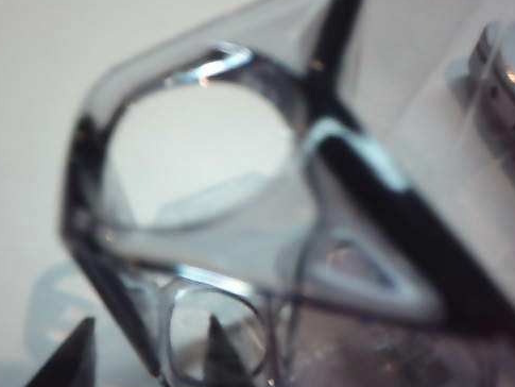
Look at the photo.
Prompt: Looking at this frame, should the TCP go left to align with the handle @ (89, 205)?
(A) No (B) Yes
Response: B

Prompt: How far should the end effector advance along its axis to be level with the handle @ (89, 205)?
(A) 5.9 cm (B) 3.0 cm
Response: A

